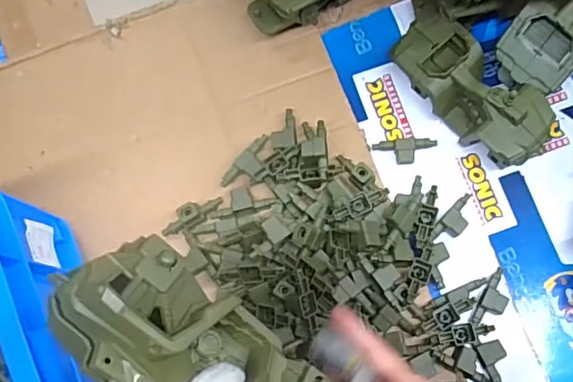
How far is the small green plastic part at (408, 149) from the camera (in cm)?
55.9
